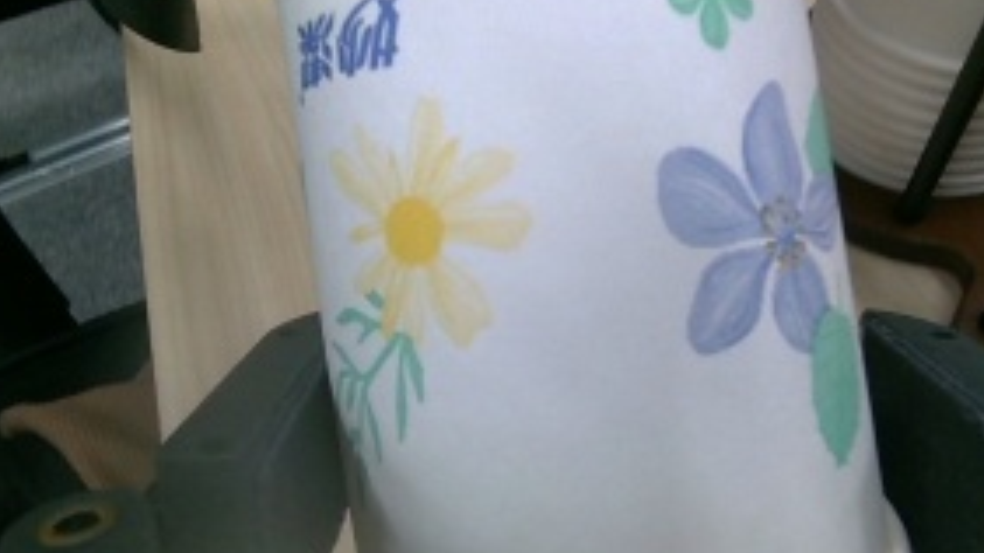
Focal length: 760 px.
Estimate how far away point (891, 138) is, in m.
0.194
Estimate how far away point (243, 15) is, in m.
0.309
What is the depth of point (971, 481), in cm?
6.8
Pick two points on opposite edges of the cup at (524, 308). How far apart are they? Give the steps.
Physical size: about 4.6 cm
Edges: (323, 335), (847, 265)
Size in pixels = sqrt((847 - 323)^2 + (335 - 265)^2) = 529 px
